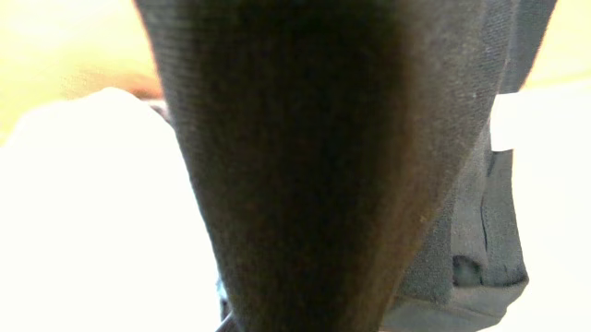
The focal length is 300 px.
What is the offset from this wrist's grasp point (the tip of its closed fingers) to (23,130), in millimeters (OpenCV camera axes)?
(-191, -59, 113)

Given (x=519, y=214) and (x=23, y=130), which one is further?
(x=519, y=214)

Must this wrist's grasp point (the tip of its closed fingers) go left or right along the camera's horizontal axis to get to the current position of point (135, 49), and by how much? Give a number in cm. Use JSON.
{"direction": "left", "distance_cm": 11.9}

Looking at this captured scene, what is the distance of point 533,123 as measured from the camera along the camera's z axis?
0.273 meters

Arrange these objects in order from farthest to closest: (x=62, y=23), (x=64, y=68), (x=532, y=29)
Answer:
(x=64, y=68)
(x=62, y=23)
(x=532, y=29)

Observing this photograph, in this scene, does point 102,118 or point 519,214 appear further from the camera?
point 519,214

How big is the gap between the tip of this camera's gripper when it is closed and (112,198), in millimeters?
181

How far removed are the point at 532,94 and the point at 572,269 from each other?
0.159 metres

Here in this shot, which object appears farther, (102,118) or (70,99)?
(70,99)

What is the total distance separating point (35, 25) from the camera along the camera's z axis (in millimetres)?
205

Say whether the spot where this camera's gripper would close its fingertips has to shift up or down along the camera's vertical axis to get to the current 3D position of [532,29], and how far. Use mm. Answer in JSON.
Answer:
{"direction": "up", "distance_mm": 114}

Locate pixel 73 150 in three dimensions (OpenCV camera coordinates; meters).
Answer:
(-0.161, -0.012, 0.214)

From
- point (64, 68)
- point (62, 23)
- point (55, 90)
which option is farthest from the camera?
point (55, 90)

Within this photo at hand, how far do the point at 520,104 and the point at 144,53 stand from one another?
1.096 feet

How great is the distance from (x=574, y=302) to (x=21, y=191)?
39.7 cm

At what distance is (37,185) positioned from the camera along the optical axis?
0.207 meters

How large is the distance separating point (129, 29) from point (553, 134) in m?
0.355

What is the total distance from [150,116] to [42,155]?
76 mm

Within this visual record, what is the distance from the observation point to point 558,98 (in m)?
0.275

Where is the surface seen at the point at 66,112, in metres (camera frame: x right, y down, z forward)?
(-0.169, -0.040, 0.218)

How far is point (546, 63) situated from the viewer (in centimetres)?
25.0

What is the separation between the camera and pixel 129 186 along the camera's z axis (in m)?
0.221

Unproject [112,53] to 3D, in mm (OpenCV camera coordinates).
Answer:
(-139, -86, 225)

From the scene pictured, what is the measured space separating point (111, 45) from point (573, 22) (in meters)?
0.333

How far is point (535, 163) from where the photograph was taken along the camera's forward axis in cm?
25.9

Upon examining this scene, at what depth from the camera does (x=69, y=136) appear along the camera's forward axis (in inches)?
8.46

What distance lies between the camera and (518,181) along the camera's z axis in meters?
0.257
